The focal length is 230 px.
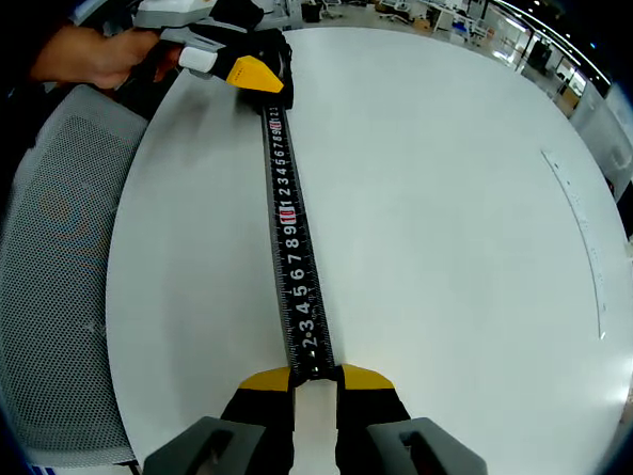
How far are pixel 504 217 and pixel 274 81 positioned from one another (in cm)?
23.0

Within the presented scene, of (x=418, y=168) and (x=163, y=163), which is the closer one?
(x=418, y=168)

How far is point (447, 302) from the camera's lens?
12.7 cm

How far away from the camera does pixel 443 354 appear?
0.115 m

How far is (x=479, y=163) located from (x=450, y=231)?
0.091 metres

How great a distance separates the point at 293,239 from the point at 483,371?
0.531 ft

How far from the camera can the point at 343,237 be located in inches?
5.80

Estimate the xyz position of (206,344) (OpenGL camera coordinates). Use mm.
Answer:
(-74, -70, -126)

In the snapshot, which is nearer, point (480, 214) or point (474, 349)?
point (474, 349)

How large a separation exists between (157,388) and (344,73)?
369mm

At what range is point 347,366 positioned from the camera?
95 millimetres

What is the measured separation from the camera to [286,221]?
13.1 centimetres

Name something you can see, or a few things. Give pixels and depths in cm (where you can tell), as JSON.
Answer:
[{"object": "blade", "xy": [291, 251], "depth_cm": 12.4}, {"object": "grey mesh chair", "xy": [54, 302]}, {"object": "case", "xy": [262, 48]}]

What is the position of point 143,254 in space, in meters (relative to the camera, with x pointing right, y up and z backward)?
(-0.149, -0.012, -0.153)

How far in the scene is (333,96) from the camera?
0.668ft

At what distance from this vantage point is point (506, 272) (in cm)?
13.0

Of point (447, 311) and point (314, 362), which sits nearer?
point (314, 362)

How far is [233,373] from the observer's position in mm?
119
